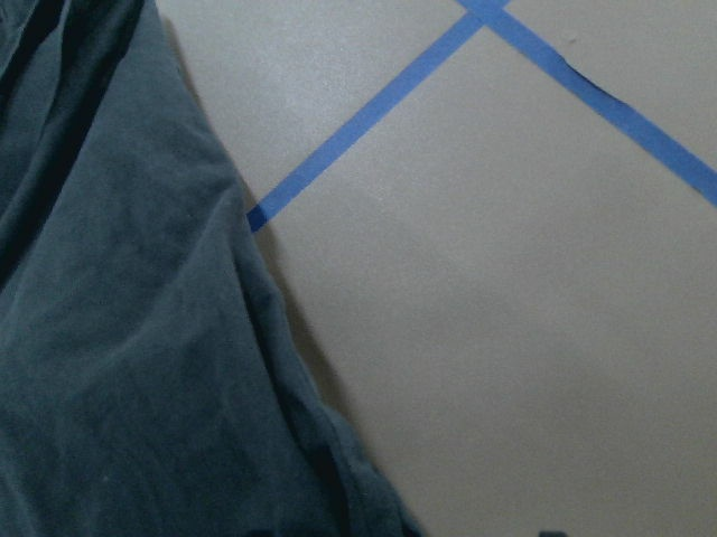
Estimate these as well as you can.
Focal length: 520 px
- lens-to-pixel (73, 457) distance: 0.19 m.
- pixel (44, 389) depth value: 0.20 m.
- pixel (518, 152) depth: 0.20 m.
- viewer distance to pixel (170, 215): 0.21 m.
